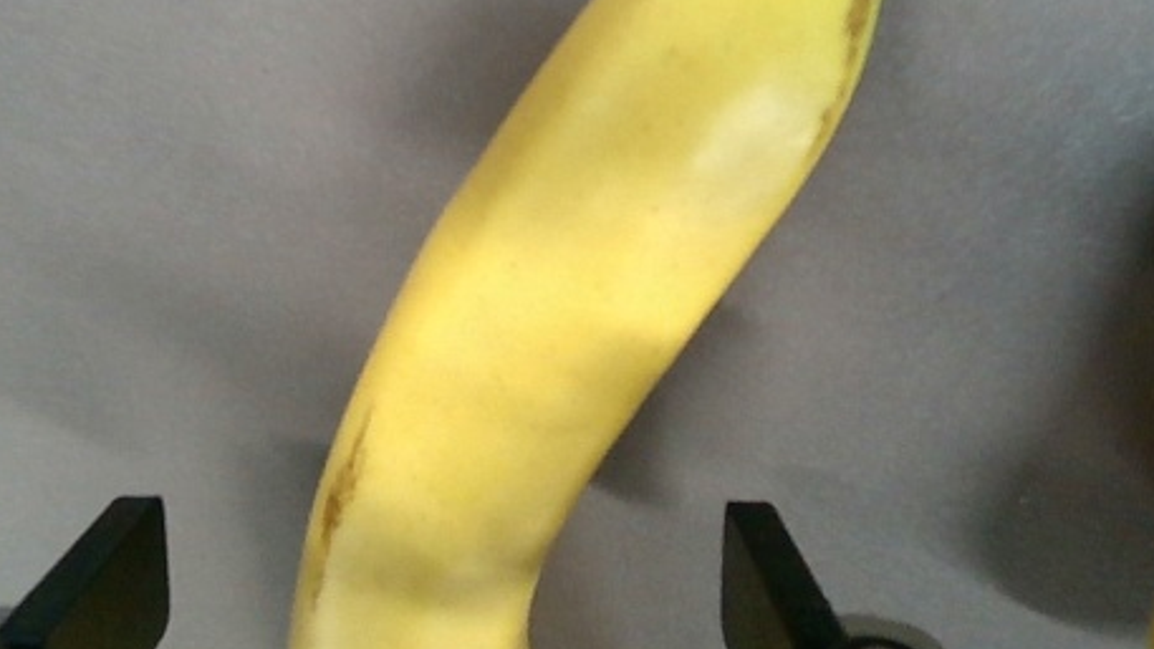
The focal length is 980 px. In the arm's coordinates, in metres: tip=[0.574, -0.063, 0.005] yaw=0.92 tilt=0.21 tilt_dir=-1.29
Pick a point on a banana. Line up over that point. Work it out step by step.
Banana: at (685, 102)
Where the gripper would land: (444, 557)
Offset right in the picture ≈ 0.037 m
Offset up in the picture ≈ 0.082 m
Picture right, in the arm's axes = (cos(yaw), sin(yaw)) = (cos(0.92), sin(0.92)) = (0.606, 0.796)
Picture up, in the arm's axes = (-sin(yaw), cos(yaw)) = (-0.796, 0.606)
Move = offset right · picture right + offset up · picture up = 0.037 · (0.606, 0.796) + 0.082 · (-0.796, 0.606) = (-0.043, 0.079) m
Goal = tip + move = (0.574, -0.063) + (-0.043, 0.079) = (0.531, 0.016) m
Distance to move = √((-0.043)² + 0.079²) = 0.090 m
Lined up to begin with (within 0.02 m)? 0.090 ≥ 0.02, so no
